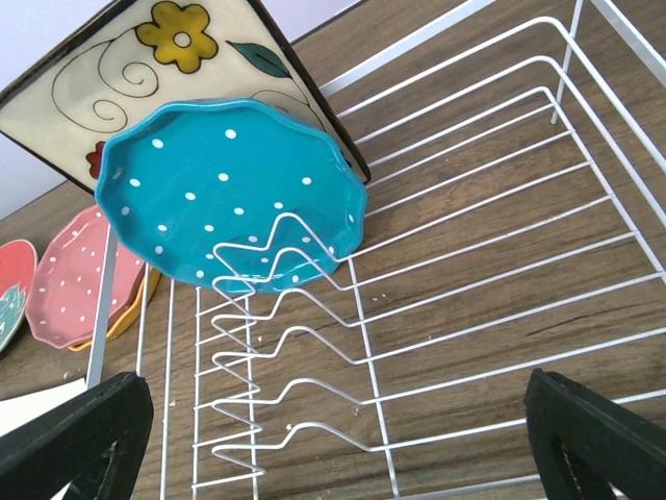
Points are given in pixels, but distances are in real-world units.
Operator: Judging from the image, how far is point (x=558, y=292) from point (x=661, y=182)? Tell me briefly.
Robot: Looks like 10.4 cm.
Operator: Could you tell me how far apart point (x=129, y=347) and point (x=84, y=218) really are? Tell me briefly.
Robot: I get 20.5 cm.
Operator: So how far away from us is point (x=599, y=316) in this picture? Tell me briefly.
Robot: It's 26.4 cm away.
